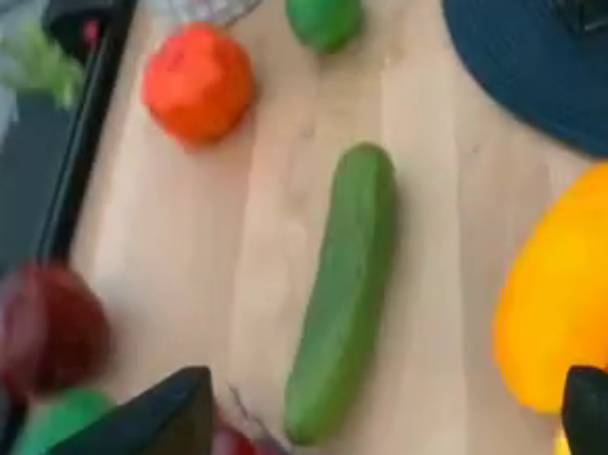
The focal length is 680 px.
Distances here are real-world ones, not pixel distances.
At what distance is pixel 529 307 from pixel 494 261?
0.239 ft

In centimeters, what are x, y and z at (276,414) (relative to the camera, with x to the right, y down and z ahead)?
(-1.4, 9.9, 35.1)

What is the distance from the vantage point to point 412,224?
36.9 cm

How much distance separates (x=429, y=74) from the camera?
0.42m

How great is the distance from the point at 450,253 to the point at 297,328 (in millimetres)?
93

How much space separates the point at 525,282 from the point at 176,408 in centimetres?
20.8

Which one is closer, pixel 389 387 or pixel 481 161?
pixel 389 387

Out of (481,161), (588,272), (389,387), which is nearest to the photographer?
(588,272)

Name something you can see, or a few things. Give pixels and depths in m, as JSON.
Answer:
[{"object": "yellow-orange fruit", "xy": [590, 280], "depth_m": 0.253}, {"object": "cucumber", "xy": [341, 291], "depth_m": 0.328}]

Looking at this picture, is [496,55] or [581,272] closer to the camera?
[581,272]

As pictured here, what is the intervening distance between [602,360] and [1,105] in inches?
108.55

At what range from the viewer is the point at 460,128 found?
1.261ft

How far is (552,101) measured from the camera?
1.174 ft

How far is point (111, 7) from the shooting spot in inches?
24.20

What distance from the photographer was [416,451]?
0.994ft

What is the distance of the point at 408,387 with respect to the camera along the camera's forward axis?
1.054ft

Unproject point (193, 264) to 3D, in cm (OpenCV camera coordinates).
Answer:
(-7.1, 2.4, 44.1)

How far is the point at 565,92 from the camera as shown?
0.36m
